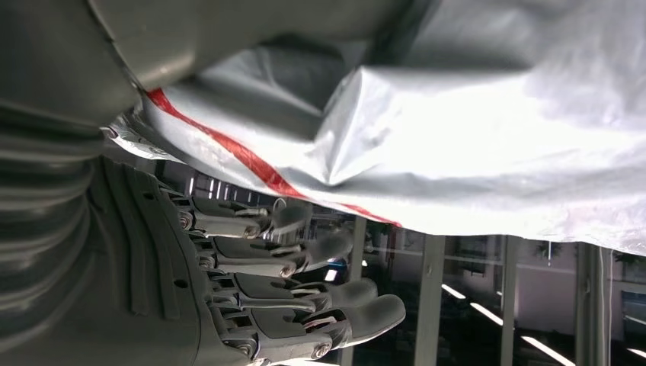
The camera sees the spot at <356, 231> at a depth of 2.84 m.
